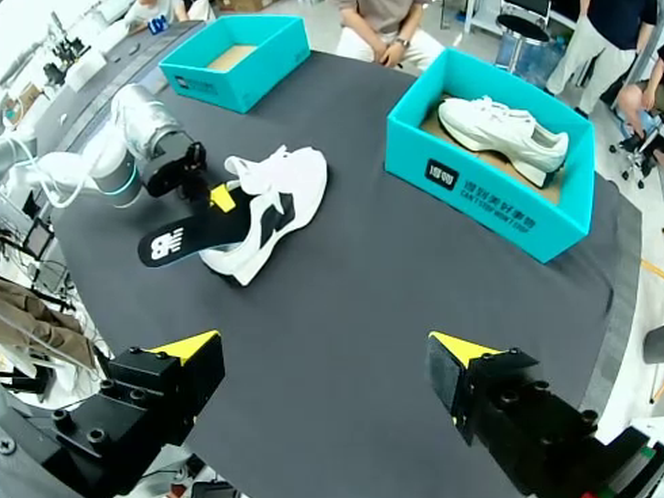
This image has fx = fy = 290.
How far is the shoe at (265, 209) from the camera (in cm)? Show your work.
True size ≈ 26.0 cm
Edge pixels: (243, 286), (284, 146)
Size in pixels = √((284 − 243)² + (286 − 146)²) = 146 px
Distance from the camera = focal length × true size / size in pixels = 290 × 26.0 / 146 = 51.6 cm
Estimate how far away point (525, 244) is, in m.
0.419
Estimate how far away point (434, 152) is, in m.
0.410
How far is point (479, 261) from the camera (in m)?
0.442
